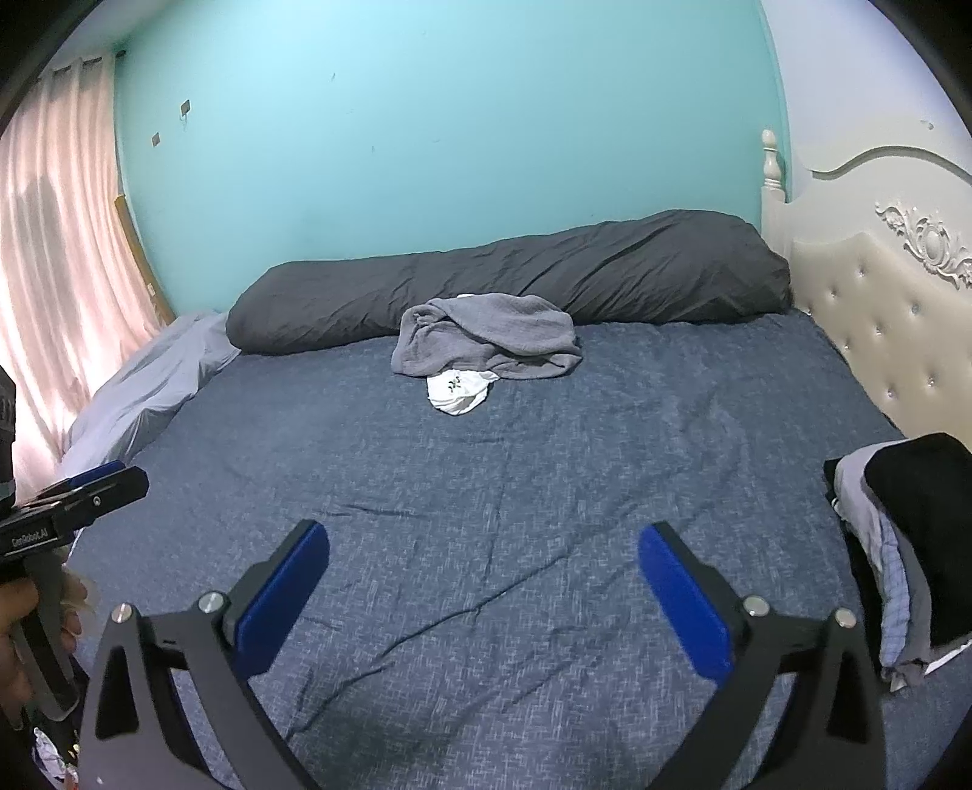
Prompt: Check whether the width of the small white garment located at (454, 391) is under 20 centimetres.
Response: Yes.

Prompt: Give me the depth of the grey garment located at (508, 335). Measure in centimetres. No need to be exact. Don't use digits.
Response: Eighty-two centimetres.

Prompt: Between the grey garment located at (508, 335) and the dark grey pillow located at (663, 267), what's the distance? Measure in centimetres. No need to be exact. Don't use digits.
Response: Forty-five centimetres.

